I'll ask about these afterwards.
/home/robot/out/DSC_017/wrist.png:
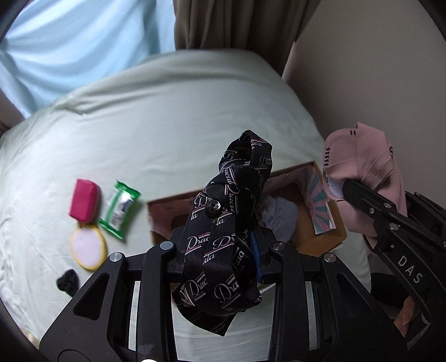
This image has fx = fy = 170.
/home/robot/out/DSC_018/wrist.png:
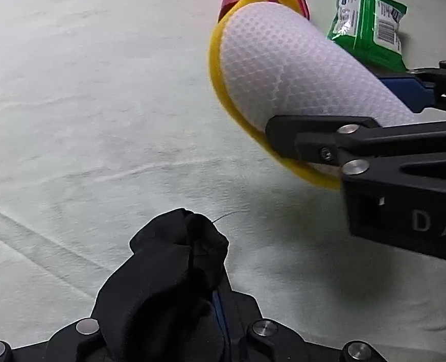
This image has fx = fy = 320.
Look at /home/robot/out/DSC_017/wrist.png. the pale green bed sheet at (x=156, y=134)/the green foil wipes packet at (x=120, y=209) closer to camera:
the green foil wipes packet
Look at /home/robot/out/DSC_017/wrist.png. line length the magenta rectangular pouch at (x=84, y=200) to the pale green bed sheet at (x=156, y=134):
0.25 m
